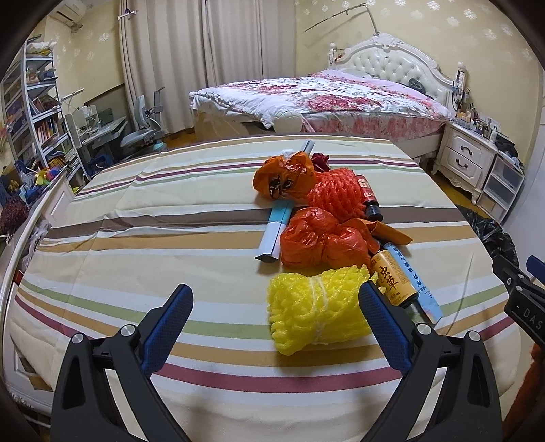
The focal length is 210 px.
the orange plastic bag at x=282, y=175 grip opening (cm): 5
